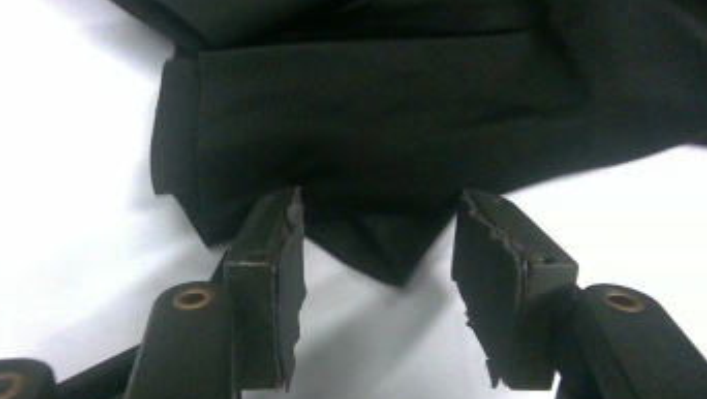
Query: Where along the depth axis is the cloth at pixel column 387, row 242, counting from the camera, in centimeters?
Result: 14.0 cm.
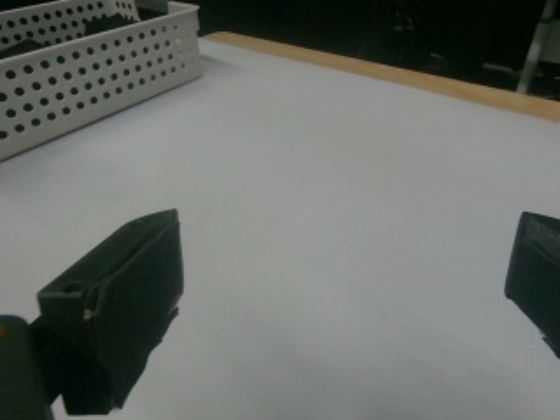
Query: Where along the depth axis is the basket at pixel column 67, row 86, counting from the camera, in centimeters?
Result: 39.0 cm.
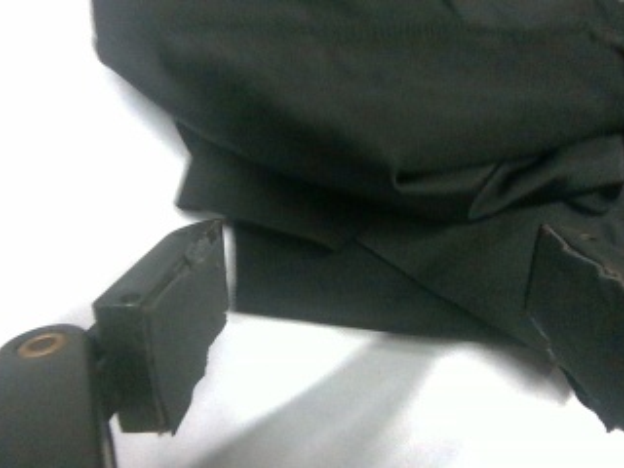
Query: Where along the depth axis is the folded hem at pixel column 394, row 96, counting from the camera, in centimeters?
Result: 15.3 cm.
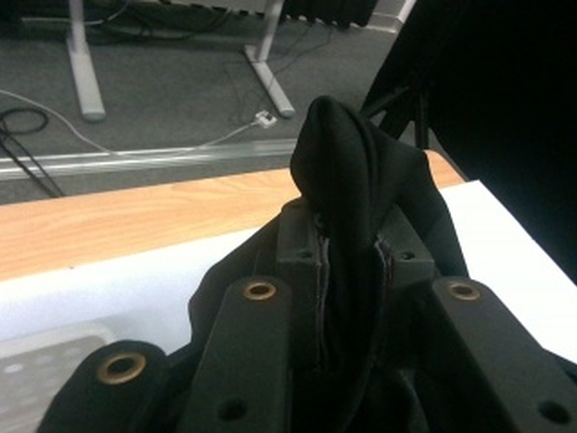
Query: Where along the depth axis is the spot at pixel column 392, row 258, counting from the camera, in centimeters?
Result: 8.0 cm.
